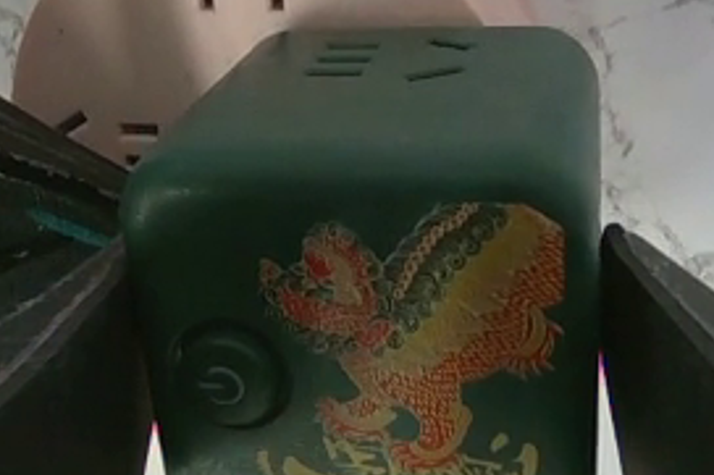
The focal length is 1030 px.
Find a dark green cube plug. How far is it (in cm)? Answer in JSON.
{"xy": [360, 229], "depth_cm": 11.5}
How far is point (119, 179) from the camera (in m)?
0.170
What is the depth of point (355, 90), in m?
0.135
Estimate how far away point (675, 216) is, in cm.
20.2
